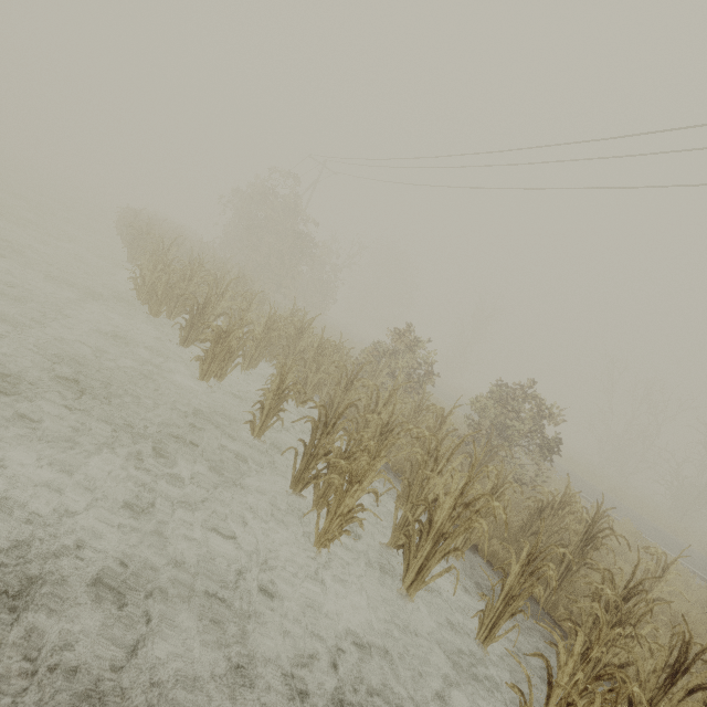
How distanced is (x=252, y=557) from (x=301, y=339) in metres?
5.80

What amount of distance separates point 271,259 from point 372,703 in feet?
68.5

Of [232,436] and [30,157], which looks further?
[30,157]

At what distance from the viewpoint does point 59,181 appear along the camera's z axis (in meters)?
32.2

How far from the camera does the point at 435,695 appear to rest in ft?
10.3

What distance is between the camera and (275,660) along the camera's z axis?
2.72 metres

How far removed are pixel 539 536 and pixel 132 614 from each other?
3691 millimetres

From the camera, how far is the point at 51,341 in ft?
18.0

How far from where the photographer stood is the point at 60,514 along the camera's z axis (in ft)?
9.64

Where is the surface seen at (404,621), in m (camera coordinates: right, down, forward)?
(0.55, 2.85, 3.76)

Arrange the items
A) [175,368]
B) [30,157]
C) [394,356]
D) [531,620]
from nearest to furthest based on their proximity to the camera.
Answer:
[531,620], [175,368], [394,356], [30,157]

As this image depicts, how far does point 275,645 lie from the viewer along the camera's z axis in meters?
2.82

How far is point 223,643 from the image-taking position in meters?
2.64

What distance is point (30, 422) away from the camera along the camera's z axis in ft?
12.2

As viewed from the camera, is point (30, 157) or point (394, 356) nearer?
point (394, 356)

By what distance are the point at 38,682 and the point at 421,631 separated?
10.7ft

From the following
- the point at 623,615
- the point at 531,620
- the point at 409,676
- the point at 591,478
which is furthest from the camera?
the point at 591,478

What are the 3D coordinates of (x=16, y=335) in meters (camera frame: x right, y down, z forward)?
(-4.92, -0.27, 5.16)

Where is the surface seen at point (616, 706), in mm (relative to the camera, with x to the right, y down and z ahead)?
(1823, 2441, 2445)

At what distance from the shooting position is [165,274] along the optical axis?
956 cm

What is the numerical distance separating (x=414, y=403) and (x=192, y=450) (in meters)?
4.34

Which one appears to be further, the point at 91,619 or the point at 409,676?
the point at 409,676

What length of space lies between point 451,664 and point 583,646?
1473 mm
